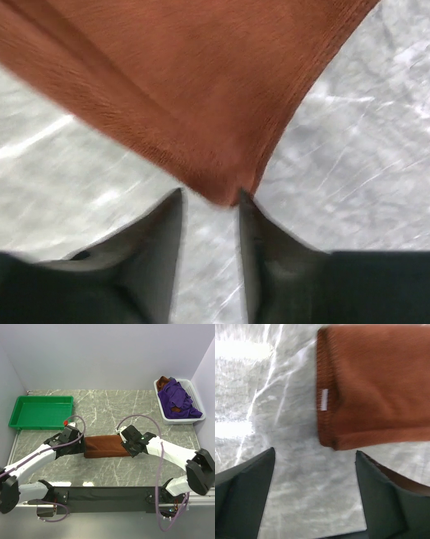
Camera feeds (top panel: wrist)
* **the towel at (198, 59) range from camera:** 0.154 m
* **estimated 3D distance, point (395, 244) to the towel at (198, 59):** 0.223 m
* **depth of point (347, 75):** 0.185 m
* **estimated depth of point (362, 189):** 0.229 m
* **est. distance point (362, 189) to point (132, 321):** 0.204 m
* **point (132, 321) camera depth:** 0.065 m
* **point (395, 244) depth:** 0.263 m
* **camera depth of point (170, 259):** 0.104 m
